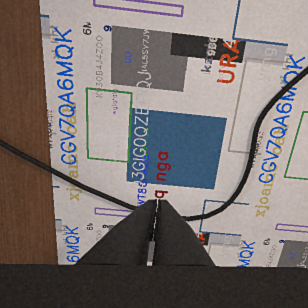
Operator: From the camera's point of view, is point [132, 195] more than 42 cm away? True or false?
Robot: false
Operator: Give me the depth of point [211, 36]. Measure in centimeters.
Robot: Estimated at 19.3 cm.
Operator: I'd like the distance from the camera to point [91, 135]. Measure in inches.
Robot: About 8.9 in from the camera.
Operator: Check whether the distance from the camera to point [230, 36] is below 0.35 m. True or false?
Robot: true
